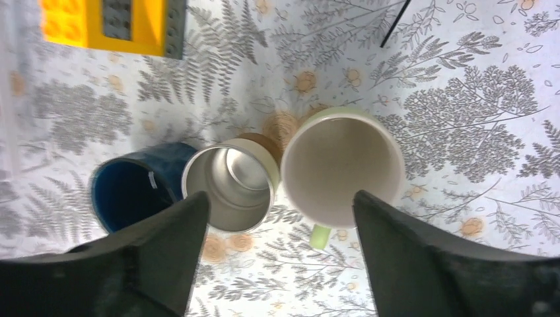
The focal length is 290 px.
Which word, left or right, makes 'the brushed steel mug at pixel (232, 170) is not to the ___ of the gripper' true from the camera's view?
Right.
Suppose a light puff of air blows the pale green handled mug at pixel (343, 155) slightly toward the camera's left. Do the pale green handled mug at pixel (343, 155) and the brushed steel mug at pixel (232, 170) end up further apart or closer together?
Closer together.
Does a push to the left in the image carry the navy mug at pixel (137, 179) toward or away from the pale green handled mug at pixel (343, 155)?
Away from.
